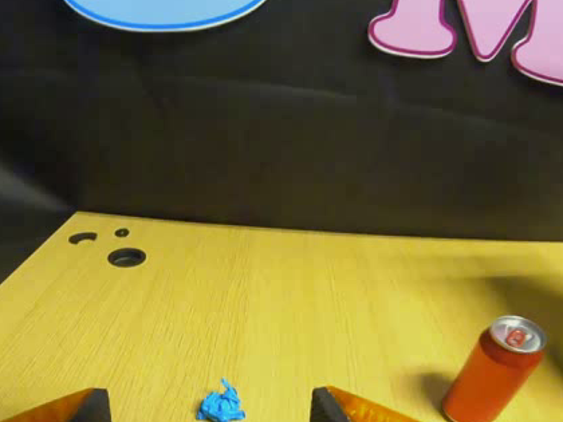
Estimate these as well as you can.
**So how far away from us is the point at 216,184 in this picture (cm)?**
around 60.5 cm

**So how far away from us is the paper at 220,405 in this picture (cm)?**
around 31.7 cm

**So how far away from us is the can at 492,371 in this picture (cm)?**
around 29.6 cm

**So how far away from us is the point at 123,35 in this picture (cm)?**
around 46.5 cm

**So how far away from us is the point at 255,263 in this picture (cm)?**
around 57.7 cm

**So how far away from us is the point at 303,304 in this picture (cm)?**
around 49.9 cm

